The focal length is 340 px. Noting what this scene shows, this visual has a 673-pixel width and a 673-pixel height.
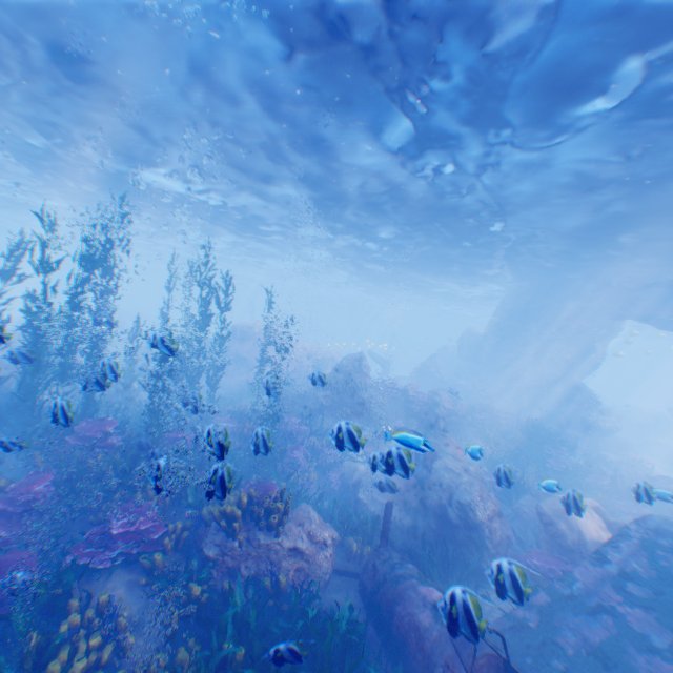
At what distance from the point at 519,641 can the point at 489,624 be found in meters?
0.58

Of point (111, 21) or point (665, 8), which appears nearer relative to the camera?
point (665, 8)

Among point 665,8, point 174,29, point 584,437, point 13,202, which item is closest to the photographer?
point 665,8

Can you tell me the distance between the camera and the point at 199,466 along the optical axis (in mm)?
10047

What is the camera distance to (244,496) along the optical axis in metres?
7.48

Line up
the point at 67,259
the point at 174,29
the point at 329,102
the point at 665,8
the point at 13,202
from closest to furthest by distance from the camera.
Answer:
the point at 665,8 → the point at 174,29 → the point at 329,102 → the point at 13,202 → the point at 67,259

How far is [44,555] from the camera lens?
6.48 m

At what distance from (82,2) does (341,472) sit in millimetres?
16824

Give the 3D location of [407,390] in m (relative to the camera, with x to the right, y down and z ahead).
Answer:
(4.23, 3.22, 20.03)

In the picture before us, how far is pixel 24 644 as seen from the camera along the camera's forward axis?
4973mm

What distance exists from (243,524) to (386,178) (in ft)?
45.7

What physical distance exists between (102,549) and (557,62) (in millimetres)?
14512

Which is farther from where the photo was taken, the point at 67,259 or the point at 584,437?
the point at 67,259

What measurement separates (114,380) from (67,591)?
388cm

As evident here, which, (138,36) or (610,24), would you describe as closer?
(610,24)

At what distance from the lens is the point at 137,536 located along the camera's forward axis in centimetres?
683

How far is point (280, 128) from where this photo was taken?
484 inches

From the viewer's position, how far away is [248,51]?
8.95m

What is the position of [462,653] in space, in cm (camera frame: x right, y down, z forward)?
(180, 455, 483)

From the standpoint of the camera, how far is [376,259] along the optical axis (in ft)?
98.2

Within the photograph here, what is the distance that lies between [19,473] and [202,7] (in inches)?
501

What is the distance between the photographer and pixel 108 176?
20.0 m

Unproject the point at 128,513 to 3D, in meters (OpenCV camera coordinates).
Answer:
(-4.33, 3.70, 7.02)
